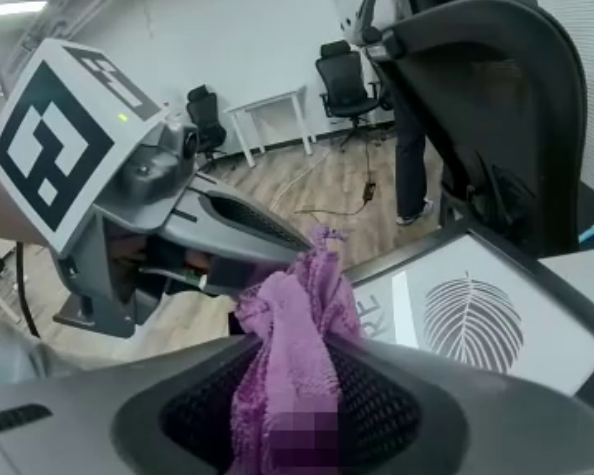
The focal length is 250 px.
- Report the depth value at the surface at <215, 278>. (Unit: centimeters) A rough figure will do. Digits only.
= 13
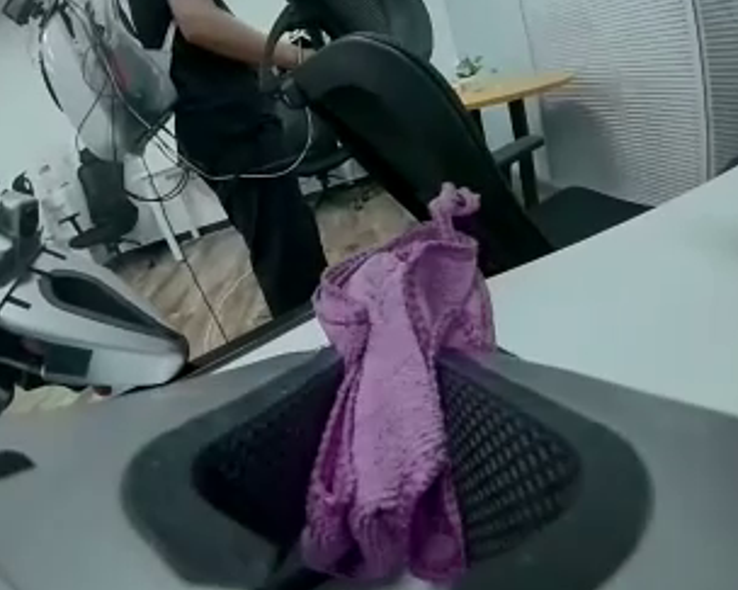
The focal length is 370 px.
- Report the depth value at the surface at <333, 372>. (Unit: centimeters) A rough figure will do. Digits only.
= 11
